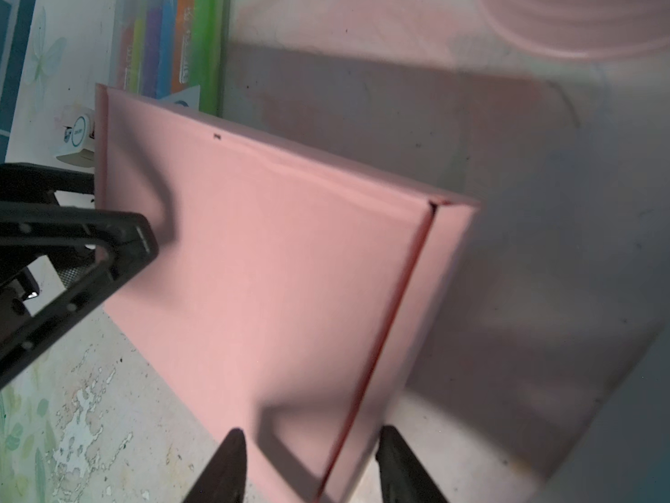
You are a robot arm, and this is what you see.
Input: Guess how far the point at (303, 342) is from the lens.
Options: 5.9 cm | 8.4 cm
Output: 8.4 cm
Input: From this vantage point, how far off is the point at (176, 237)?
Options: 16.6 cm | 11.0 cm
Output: 11.0 cm
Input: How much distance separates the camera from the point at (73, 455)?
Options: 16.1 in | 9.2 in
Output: 9.2 in
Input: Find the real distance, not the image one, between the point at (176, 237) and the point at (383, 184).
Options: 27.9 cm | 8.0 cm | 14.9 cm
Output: 8.0 cm
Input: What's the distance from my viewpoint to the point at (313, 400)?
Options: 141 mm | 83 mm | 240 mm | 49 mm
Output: 83 mm
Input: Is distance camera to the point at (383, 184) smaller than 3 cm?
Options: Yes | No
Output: No
